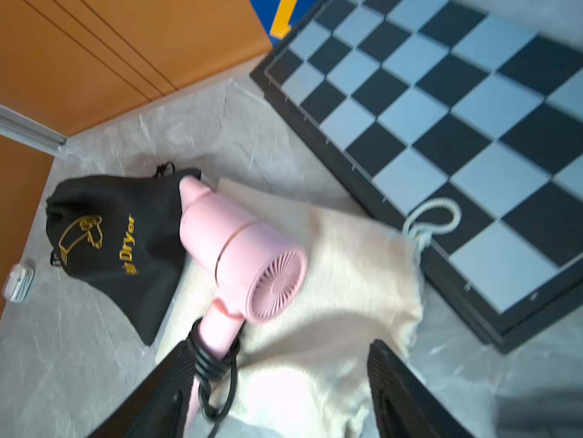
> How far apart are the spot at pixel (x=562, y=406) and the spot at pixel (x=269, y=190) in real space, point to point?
25.8 centimetres.
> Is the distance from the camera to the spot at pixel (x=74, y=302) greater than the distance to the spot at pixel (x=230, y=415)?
Yes.
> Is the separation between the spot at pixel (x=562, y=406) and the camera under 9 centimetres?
No.
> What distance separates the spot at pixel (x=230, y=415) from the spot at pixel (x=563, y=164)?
29.6 centimetres.
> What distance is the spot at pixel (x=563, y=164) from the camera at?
15.1 centimetres.
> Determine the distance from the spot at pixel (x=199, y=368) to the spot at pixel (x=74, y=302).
32.1 centimetres.
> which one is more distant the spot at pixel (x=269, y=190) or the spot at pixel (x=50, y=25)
The spot at pixel (x=50, y=25).
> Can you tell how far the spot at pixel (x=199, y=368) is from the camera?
20.0 centimetres.
